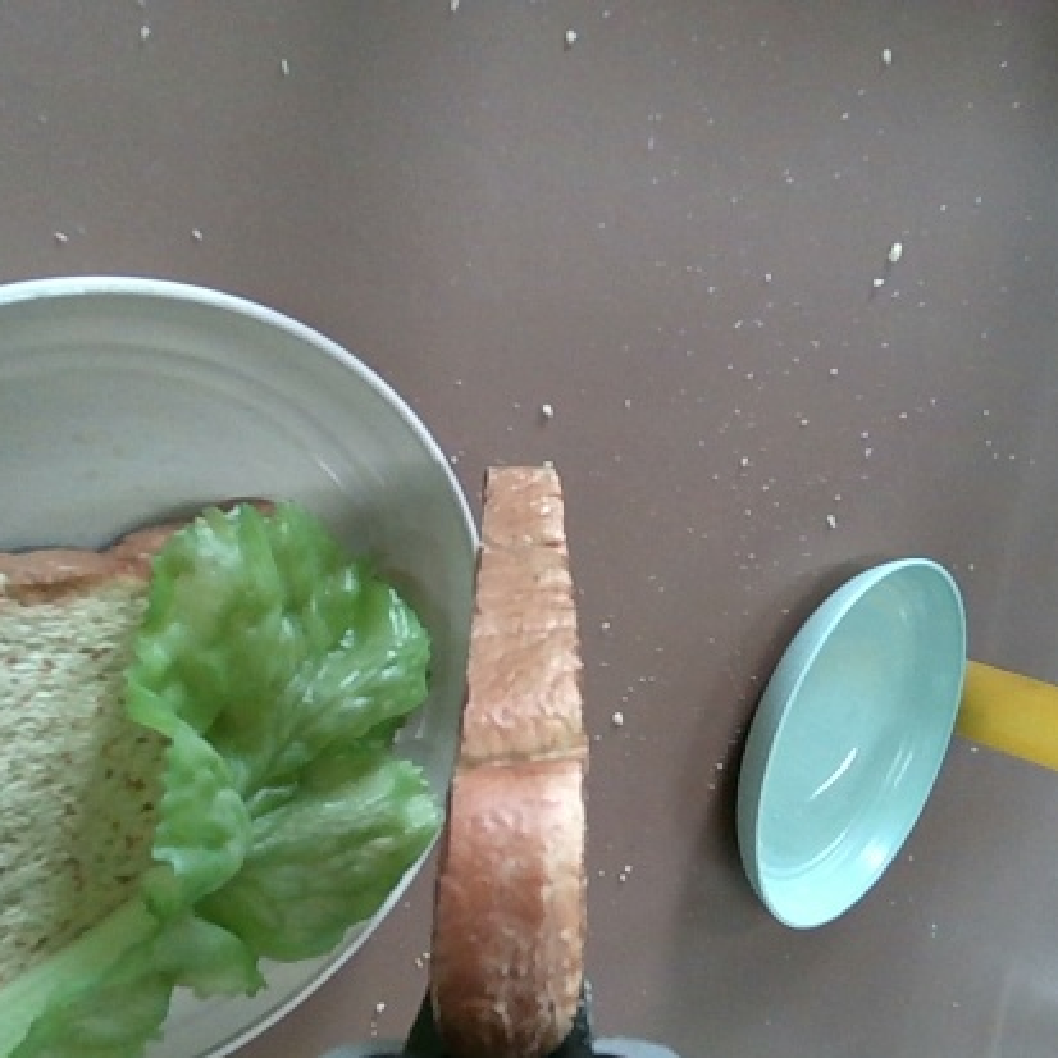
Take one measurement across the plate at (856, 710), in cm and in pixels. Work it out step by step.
Real size ≈ 20.1 cm
Edge pixels: (776, 917), (920, 558)
Apparent size = √((920 − 776)² + (917 − 558)²) = 387 px
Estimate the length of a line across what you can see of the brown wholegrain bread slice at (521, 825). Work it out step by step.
Real size ≈ 1.6 cm
Edge pixels: (449, 823), (582, 827)
Apparent size = √((582 − 449)² + (827 − 823)²) = 133 px
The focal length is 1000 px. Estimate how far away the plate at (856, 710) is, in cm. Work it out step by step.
Distance from the camera = focal length × real size / apparent size = 1000 × 20.1 / 387 = 51.9 cm
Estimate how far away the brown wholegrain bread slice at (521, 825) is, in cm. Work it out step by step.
Distance from the camera = focal length × real size / apparent size = 1000 × 1.6 / 133 = 12.0 cm
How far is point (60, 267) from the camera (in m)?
0.21
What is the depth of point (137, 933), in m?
0.22
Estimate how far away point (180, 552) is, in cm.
22.0
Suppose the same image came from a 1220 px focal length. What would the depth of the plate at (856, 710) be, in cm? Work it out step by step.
Distance from the camera = focal length × real size / apparent size = 1220 × 20.1 / 387 = 63.4 cm
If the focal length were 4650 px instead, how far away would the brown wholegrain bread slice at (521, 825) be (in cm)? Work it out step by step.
Distance from the camera = focal length × real size / apparent size = 4650 × 1.6 / 133 = 55.9 cm
